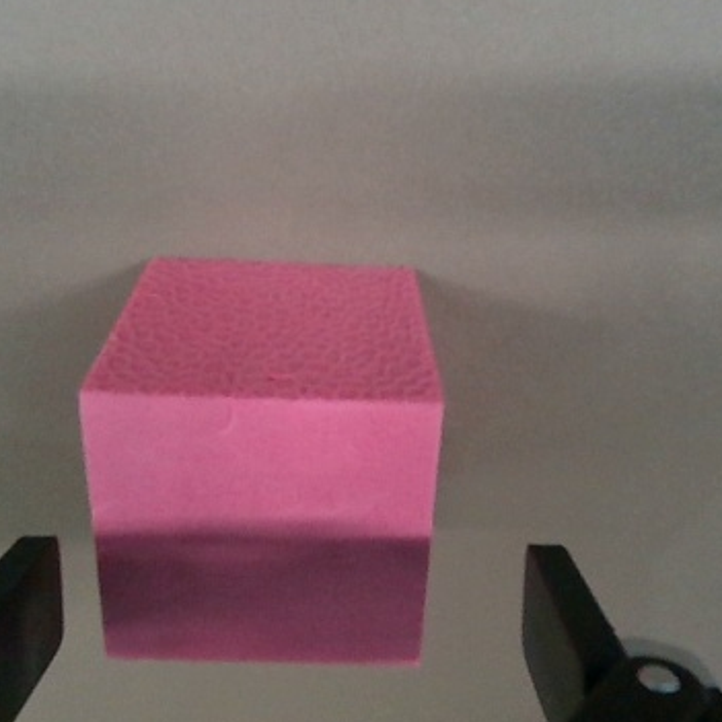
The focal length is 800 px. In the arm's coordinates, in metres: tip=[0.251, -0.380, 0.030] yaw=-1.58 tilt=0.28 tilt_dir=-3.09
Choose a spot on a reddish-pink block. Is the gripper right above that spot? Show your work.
Reddish-pink block: at (264, 437)
Spot straight below the gripper: (293, 583)
Gap right in the picture ≈ -0.001 m
Gap up in the picture ≈ 0.049 m
Picture right, in the arm's axes = (cos(yaw), sin(yaw)) = (cos(-1.58), sin(-1.58)) = (-0.009, -1.000)
Picture up, in the arm's axes = (-sin(yaw), cos(yaw)) = (1.000, -0.009)
Move = gap right × picture right + gap up × picture up = -0.001 × (-0.009, -1.000) + 0.049 × (1.000, -0.009) = (0.049, 0.001) m
New position = tip + move = (0.251, -0.380) + (0.049, 0.001) = (0.300, -0.379) m
Length of the move = √(0.049² + 0.001²) = 0.049 m
Lined up (within 0.02 m)? 0.049 ≥ 0.02, so no
